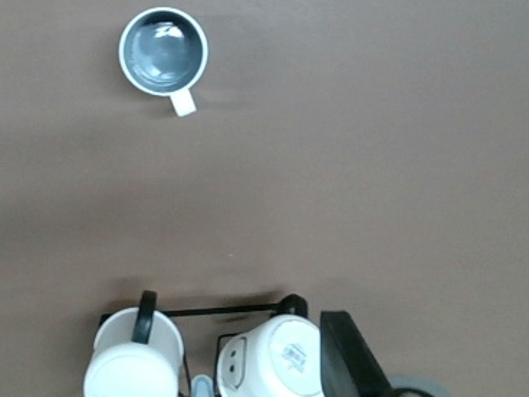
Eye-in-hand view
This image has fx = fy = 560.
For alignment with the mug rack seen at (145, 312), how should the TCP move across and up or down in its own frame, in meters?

Go 0.032 meters to the left and 0.171 meters down.

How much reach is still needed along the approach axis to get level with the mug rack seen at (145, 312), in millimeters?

Approx. 361 millimeters.

